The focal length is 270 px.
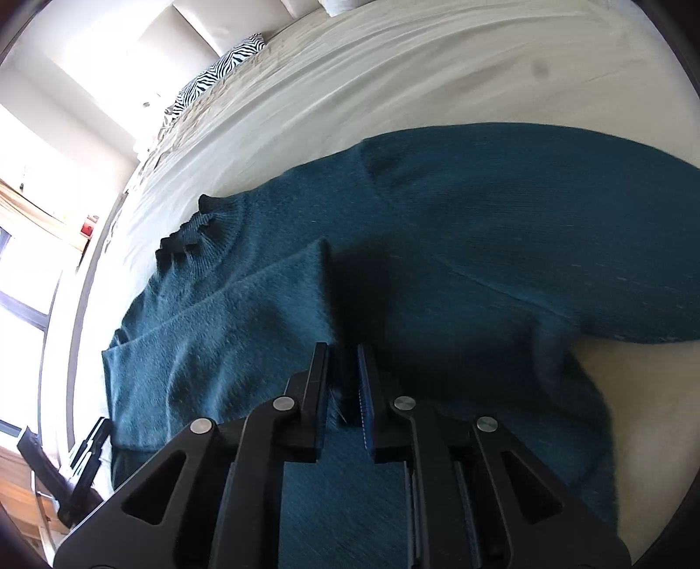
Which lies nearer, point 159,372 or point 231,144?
point 159,372

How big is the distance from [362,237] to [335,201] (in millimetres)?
42

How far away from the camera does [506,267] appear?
120mm

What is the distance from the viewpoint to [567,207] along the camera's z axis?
0.112 meters

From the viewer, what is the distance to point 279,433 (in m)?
0.067

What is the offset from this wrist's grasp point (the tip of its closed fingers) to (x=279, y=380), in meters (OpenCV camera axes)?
(-0.037, 0.020, 0.015)

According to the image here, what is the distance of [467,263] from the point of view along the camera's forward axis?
13.2cm

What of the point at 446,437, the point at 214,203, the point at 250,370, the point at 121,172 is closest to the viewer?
the point at 446,437

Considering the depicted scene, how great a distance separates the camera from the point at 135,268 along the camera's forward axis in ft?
1.262

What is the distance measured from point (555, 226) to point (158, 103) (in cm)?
205.1

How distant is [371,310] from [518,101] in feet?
0.736

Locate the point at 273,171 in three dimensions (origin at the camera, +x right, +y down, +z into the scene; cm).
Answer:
(-7.6, -12.2, 27.6)

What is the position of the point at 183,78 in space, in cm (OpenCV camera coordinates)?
(-92.1, -117.9, 102.1)

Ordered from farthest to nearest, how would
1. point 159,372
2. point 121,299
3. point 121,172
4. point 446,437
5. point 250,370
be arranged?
point 121,172
point 121,299
point 159,372
point 250,370
point 446,437

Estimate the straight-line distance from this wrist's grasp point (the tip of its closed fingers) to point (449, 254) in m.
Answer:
0.078

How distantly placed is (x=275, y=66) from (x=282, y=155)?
515 mm

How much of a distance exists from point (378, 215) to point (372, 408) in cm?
12.5

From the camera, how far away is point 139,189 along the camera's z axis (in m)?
0.669

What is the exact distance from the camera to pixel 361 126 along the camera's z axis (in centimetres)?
23.7

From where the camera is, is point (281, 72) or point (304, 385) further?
point (281, 72)

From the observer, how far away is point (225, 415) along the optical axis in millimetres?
148

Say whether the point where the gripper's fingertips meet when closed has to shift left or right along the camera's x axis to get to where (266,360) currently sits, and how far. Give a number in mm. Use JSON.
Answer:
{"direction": "left", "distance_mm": 46}

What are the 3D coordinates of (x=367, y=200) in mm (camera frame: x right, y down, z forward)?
(18, -55, 179)

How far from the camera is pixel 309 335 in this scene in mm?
147

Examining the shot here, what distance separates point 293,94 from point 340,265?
356 millimetres

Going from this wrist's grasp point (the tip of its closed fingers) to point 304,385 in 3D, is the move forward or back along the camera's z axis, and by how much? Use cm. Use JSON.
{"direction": "back", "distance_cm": 3.9}
